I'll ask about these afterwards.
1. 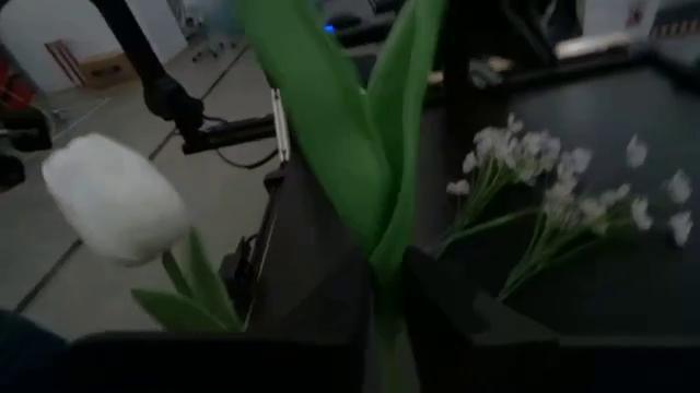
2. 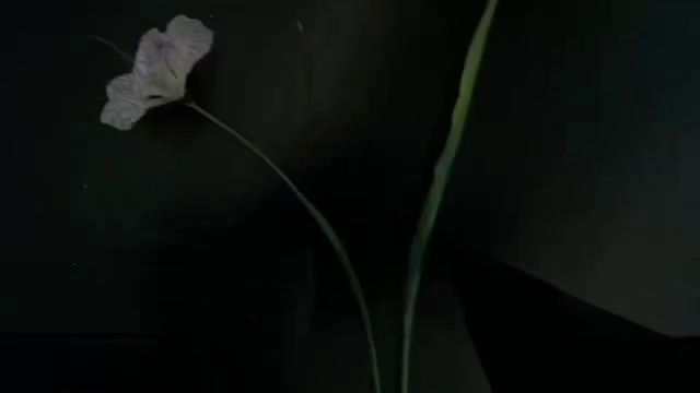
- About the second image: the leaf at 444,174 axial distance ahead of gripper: 0.8 centimetres
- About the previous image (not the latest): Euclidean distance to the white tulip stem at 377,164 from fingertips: 2.9 centimetres
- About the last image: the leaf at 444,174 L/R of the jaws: right
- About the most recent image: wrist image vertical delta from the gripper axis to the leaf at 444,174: up 2.5 centimetres
